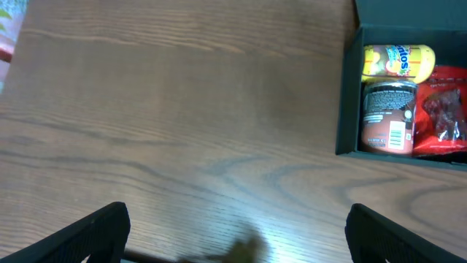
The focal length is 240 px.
Do we move right or left to line up with the yellow bottle?
right

distance gripper fingertips→the can seen at (388, 121)? Roughly is fine.
Roughly 31 cm.

Distance the end effector must still advance to draw level with the yellow bottle? Roughly is fine.
Close to 28 cm.

To get the yellow bottle straight ahead of the gripper, up or down in its camera view?
Move the hand up.

